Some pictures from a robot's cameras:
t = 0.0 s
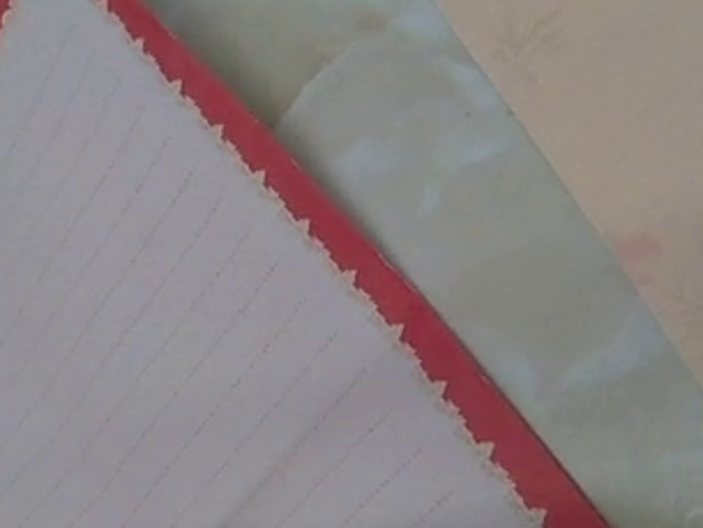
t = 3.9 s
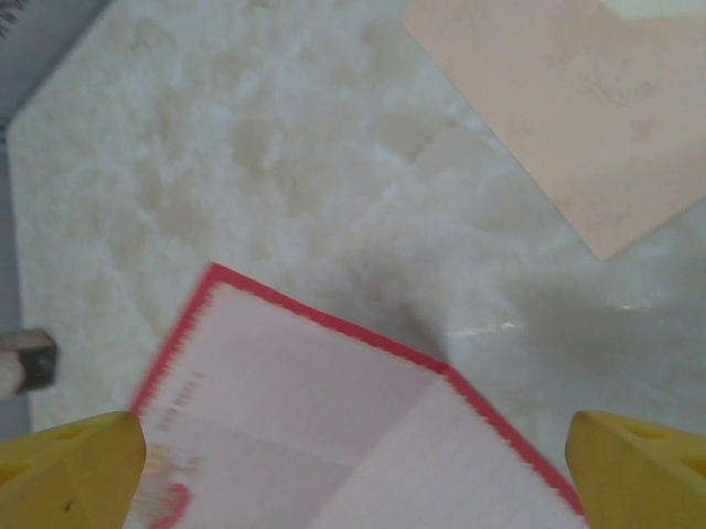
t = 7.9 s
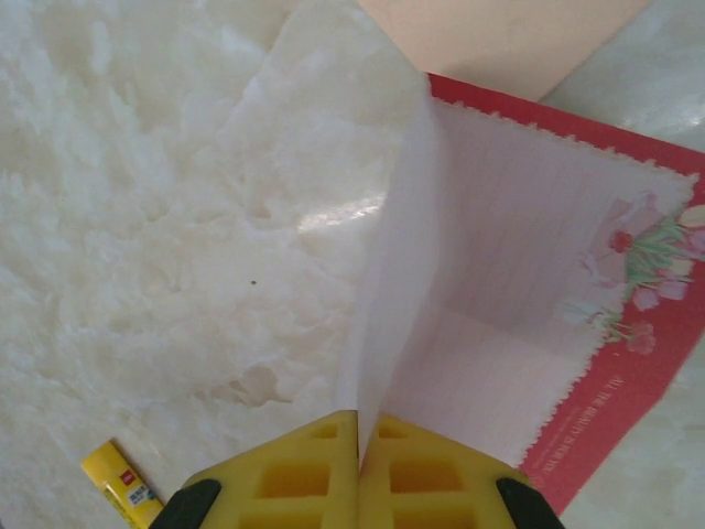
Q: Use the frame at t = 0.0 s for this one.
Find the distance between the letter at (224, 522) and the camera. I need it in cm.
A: Roughly 17.5 centimeters
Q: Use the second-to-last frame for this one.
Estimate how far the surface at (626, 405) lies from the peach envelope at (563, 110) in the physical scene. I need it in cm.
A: Roughly 12.4 centimeters
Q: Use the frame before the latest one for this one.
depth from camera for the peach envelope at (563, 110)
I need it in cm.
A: Roughly 18.3 centimeters
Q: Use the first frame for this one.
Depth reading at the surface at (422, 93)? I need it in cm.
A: Roughly 16.1 centimeters
